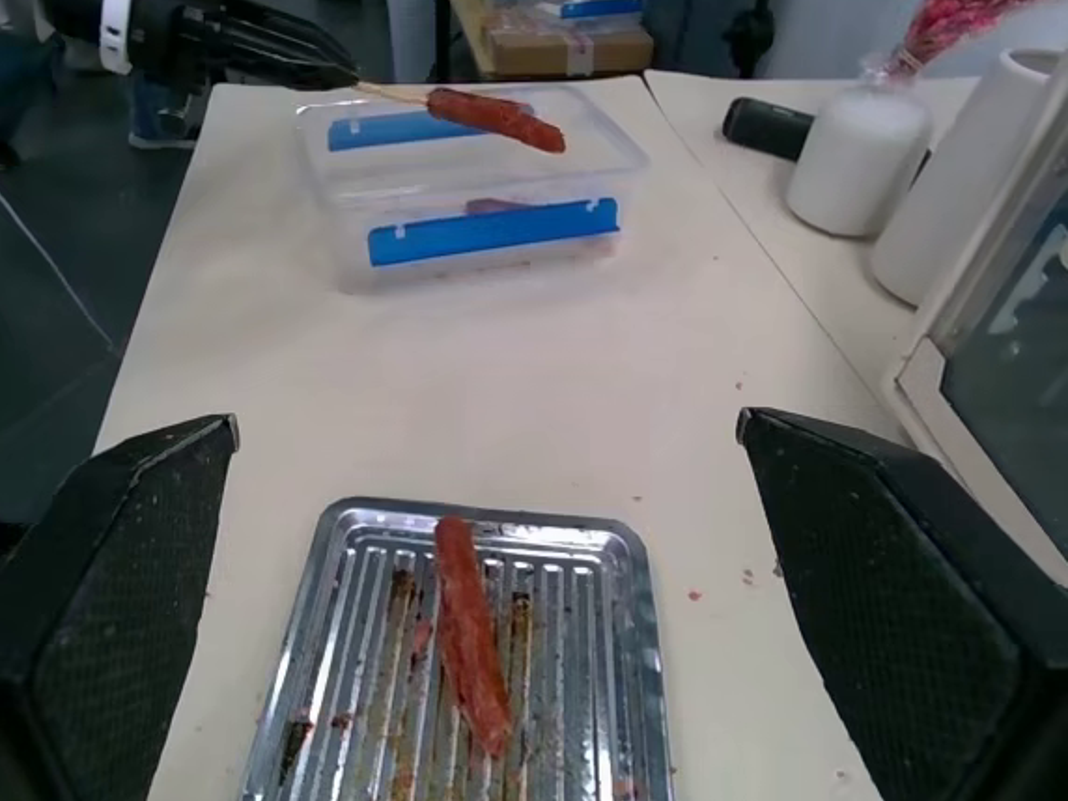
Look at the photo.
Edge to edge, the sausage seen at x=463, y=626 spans 2.1 centimeters.
